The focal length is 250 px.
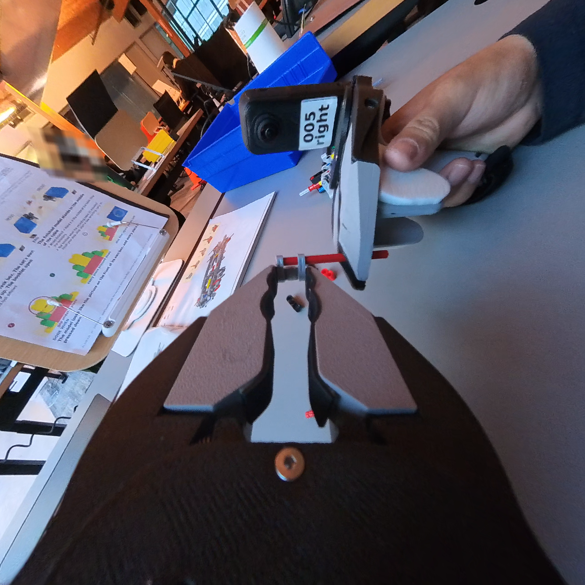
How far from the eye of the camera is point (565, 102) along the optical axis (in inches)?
6.17

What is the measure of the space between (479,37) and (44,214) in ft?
2.22

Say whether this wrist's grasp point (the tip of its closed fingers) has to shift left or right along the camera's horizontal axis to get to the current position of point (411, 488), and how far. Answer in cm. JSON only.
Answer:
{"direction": "right", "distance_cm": 2.3}

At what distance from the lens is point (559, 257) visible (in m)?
0.14

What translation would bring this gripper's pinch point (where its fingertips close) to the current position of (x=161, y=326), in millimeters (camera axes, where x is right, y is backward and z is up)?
(-208, -238, -69)

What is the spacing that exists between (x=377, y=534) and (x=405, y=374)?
0.04 metres

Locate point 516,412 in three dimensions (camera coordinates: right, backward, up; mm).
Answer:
(115, -125, -61)

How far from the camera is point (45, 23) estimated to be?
3.80 meters

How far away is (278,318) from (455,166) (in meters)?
0.20

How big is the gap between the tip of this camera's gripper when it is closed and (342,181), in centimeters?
6.4

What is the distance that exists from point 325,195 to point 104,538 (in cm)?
34.3

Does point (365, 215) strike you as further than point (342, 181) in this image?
No

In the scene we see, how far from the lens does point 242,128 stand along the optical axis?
20.2 cm

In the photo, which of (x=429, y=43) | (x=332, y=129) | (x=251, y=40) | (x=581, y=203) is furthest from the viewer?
(x=251, y=40)

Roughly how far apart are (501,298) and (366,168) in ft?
0.38

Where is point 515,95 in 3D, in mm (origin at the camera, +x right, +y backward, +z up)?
(138, -152, 123)

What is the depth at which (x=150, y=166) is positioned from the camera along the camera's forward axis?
1.73 meters

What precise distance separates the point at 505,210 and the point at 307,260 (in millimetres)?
156

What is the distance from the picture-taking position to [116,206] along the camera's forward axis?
1.536ft

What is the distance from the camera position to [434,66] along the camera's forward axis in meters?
0.32

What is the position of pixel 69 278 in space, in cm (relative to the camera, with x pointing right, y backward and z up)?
(-35.7, -39.4, 2.2)

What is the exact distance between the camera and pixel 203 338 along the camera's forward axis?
0.278 ft

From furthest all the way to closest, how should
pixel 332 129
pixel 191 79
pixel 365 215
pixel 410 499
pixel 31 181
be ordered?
1. pixel 191 79
2. pixel 31 181
3. pixel 332 129
4. pixel 365 215
5. pixel 410 499

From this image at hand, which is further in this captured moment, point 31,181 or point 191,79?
point 191,79

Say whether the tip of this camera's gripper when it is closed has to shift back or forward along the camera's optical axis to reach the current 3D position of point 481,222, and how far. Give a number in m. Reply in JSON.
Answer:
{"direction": "forward", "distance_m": 0.031}

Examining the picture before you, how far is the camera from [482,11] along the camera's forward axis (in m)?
0.32

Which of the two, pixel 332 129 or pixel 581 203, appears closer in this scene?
pixel 581 203
